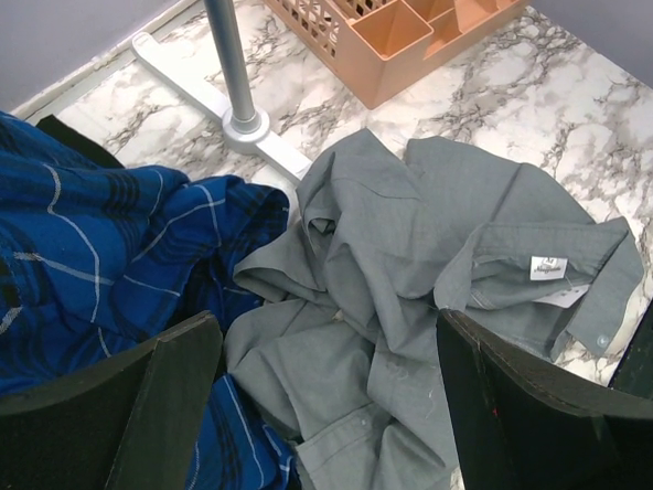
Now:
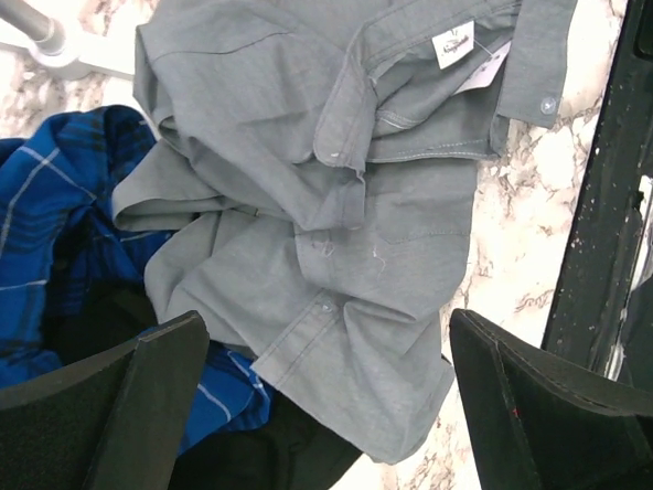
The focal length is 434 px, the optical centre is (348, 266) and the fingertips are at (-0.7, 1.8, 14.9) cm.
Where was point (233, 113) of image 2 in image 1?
[375, 239]
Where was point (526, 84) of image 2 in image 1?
[593, 319]
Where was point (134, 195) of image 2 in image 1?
[269, 261]
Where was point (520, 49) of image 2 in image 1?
[596, 293]
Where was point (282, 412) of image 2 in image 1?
out of view
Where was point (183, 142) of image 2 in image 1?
[334, 243]
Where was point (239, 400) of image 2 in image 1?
[269, 474]
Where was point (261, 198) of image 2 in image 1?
[358, 309]
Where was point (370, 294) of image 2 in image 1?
[416, 427]
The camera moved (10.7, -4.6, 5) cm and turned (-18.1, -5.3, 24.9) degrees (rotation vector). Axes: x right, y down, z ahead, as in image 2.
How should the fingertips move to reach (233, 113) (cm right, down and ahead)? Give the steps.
In image 1: (375, 239)
Lens distortion: small
With the camera's turn undone = (375, 239) rotated by (18.1, 5.3, -24.9) degrees = (372, 78)
Disparity in x = 372 - 233 = 139 px
Pixels from centre = 372 - 348 = 24 px
Depth = (focal length × move right - pixels from centre × move ahead) / disparity = (434 × 10.7 - 24 × 5) / 139 = (4643.8 - 120) / 139 = 4523.8 / 139 = 32.5 cm
Right of the camera ≈ -8.7 cm
Down from the camera ≈ -11.6 cm
From the fingertips = (right, down, depth) - fingertips = (-8.7, -11.6, 32.5) - (-0.7, 1.8, 14.9) = (-8.0, -13.4, 17.6) cm
Between the fingers? no
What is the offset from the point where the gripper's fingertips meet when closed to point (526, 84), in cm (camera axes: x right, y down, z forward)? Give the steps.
In image 1: (593, 319)
Lens distortion: small
With the camera's turn undone = (593, 319) rotated by (18.1, 5.3, -24.9) degrees = (631, 52)
Disparity in x = 631 - 526 = 105 px
Pixels from centre = 631 - 348 = 283 px
Depth = (focal length × move right - pixels from centre × move ahead) / disparity = (434 × 10.7 - 283 × 5) / 105 = (4643.8 - 1415) / 105 = 3228.8 / 105 = 30.8 cm
Right of the camera ≈ 12.8 cm
Down from the camera ≈ -13.0 cm
From the fingertips = (right, down, depth) - fingertips = (12.8, -13.0, 30.8) - (-0.7, 1.8, 14.9) = (13.5, -14.8, 15.9) cm
Between the fingers? no
